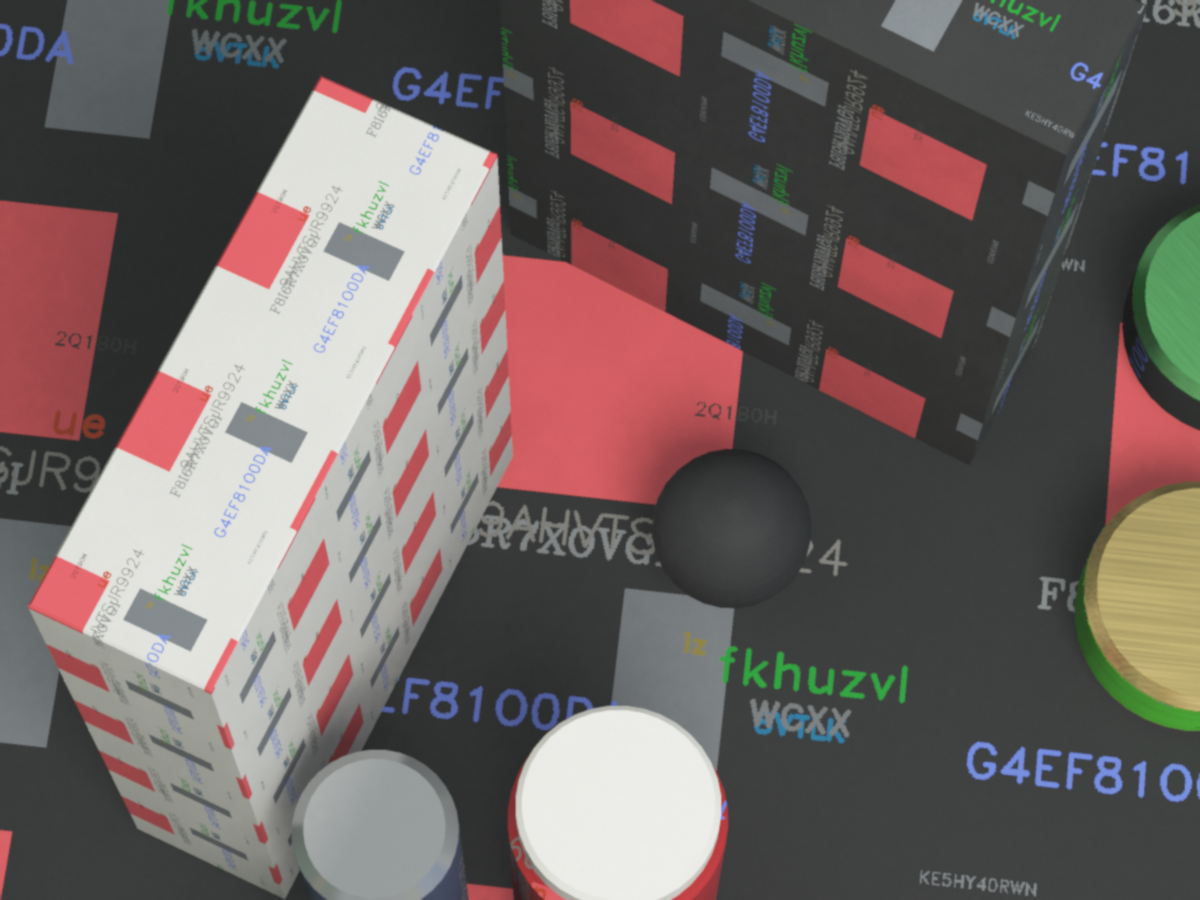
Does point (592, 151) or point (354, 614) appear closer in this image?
point (354, 614)

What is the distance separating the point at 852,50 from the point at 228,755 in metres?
0.281

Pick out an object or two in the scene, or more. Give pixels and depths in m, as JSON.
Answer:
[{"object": "ball", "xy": [731, 528], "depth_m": 1.275}]

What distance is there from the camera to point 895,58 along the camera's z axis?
3.557ft

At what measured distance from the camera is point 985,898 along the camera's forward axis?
1290 millimetres

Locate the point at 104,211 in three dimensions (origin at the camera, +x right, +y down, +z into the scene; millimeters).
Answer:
(-186, -89, 1373)

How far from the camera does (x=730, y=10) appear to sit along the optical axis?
3.620ft

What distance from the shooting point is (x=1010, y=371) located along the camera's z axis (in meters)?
1.302

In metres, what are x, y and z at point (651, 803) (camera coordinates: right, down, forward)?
(0.016, 0.111, 1.152)

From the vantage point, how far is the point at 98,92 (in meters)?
1.389

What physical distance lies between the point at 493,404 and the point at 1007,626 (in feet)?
0.689

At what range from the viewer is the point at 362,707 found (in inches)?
49.98

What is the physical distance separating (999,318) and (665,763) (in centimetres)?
18.7

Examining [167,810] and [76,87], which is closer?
[167,810]

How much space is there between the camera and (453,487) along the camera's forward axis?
1253 millimetres

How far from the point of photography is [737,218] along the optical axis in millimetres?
1245

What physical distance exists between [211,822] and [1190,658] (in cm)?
34.5
